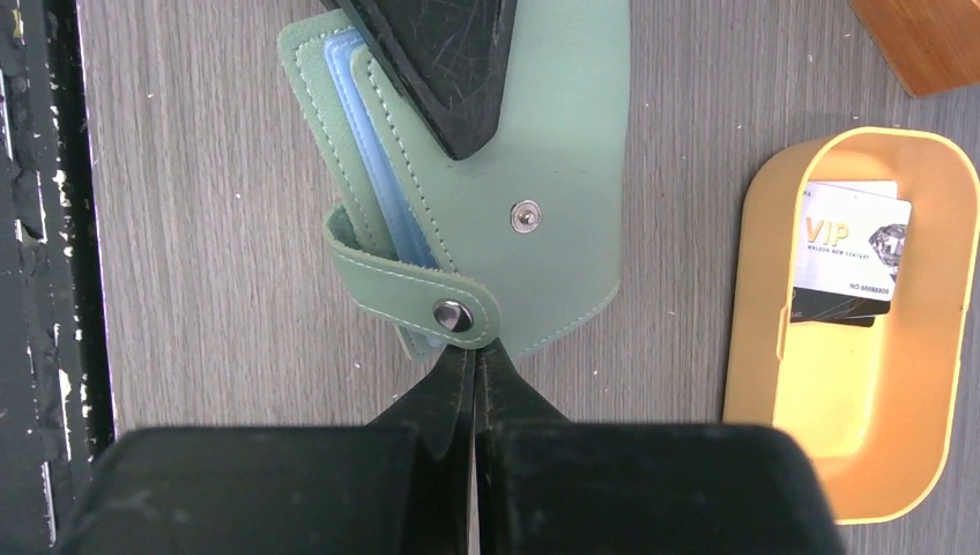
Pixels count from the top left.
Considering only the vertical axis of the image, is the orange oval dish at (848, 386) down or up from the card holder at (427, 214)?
down
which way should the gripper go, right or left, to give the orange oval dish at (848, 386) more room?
left
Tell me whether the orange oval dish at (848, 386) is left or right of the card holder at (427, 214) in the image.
right
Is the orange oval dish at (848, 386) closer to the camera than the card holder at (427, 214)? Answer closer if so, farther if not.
farther
